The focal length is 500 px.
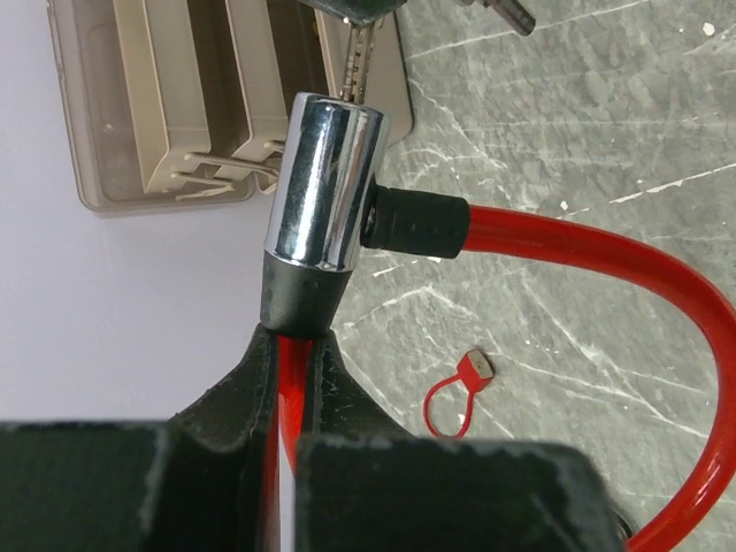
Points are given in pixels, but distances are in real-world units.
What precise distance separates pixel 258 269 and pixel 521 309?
0.421 m

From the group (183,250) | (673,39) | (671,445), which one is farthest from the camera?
(183,250)

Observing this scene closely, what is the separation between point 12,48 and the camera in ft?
2.001

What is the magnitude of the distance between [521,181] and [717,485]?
32.1 cm

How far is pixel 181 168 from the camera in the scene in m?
0.535

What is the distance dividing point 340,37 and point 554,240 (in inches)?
16.54

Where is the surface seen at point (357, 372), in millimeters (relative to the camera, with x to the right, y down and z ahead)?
(-18, 140, 726)

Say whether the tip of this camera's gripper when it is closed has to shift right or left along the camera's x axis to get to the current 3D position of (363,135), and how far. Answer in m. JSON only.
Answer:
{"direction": "right", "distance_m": 0.018}

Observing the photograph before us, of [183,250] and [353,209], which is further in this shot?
[183,250]

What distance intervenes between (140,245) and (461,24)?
48.4 cm

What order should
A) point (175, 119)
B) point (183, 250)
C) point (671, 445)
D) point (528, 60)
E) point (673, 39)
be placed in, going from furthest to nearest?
point (183, 250), point (175, 119), point (528, 60), point (671, 445), point (673, 39)

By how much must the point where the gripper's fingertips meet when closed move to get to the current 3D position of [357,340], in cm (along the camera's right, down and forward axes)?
(0.2, 7.5, 56.6)

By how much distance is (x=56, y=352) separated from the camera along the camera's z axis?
589 mm

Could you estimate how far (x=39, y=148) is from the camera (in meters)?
0.611

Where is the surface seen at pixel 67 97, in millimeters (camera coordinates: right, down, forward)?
(-386, -230, 602)

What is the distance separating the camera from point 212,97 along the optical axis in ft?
1.722

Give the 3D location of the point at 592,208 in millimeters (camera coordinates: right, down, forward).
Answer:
(172, -52, 398)

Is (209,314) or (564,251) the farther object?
(209,314)

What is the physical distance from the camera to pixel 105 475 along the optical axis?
1.21 inches

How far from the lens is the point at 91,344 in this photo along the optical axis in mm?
611

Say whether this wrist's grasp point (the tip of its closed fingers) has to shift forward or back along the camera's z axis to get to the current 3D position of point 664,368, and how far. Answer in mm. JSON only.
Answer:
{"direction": "forward", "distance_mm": 224}

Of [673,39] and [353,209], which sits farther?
[673,39]

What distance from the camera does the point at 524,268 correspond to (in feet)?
1.500

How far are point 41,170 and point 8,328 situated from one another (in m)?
0.206

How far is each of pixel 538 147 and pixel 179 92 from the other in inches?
13.48

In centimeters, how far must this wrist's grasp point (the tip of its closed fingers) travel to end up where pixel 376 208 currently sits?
4.8

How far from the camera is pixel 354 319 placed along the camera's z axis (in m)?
0.709
